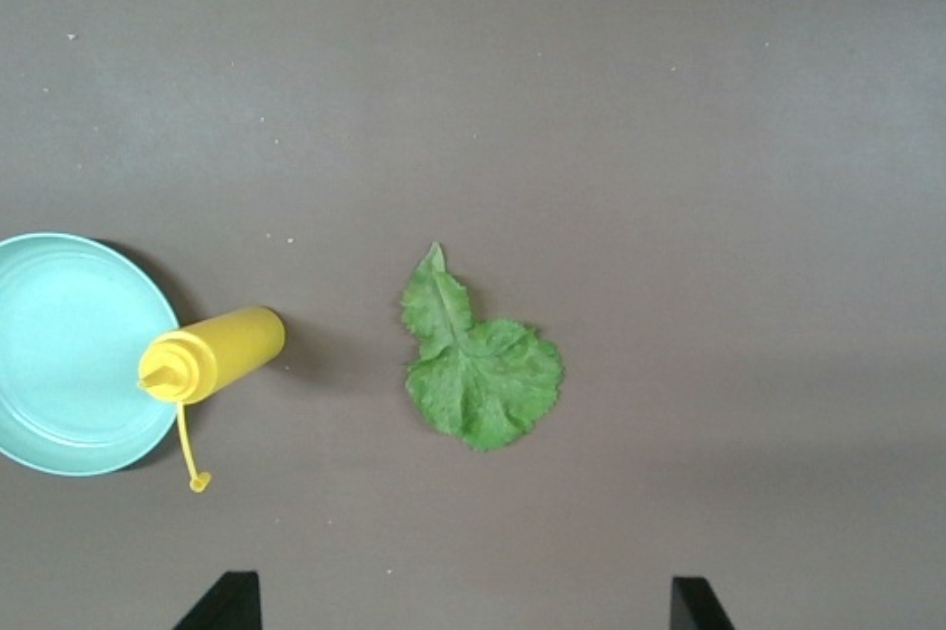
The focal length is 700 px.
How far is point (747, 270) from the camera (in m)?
0.560
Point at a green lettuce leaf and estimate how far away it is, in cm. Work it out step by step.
Location: (483, 381)
Endpoints: (401, 306), (534, 421)
Size in pixels = sqrt((534 - 401)^2 + (421 - 306)^2) = 176 px
Actual size ≈ 14.3 cm
Distance = focal length * actual size / size in pixels = 700 * 14.3 / 176 = 56.9 cm
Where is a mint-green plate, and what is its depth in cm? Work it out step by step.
Location: (49, 321)
Endpoints: (57, 234), (57, 473)
Size in pixels = 473 - 234 = 239 px
Actual size ≈ 19.6 cm
Distance = focal length * actual size / size in pixels = 700 * 19.6 / 239 = 57.4 cm
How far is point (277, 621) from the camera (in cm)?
62.2
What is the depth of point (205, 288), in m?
0.568
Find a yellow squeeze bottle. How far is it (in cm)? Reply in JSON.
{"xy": [190, 362], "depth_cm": 42.5}
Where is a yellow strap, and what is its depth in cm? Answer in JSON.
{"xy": [198, 480], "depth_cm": 46.8}
